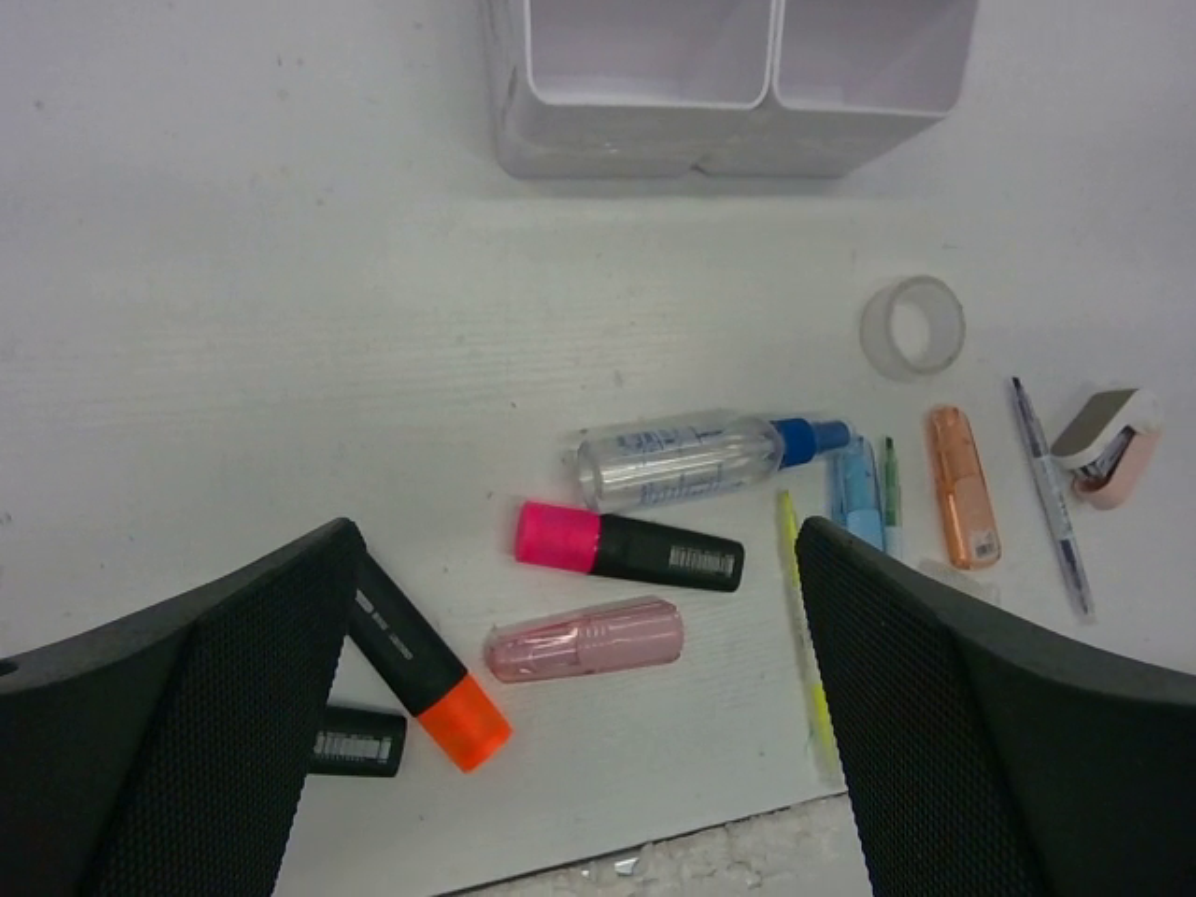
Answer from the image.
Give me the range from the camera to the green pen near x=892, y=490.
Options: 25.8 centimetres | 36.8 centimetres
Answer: 36.8 centimetres
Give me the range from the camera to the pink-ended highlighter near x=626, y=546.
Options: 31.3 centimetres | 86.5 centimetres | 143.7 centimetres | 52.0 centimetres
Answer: 31.3 centimetres
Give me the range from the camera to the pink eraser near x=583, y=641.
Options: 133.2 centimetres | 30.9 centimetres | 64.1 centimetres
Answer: 30.9 centimetres
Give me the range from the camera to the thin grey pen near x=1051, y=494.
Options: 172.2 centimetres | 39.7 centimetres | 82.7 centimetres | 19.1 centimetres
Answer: 39.7 centimetres
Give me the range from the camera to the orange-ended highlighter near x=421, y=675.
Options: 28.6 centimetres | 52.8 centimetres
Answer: 28.6 centimetres
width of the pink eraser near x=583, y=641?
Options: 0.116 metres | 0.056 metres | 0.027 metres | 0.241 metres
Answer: 0.027 metres
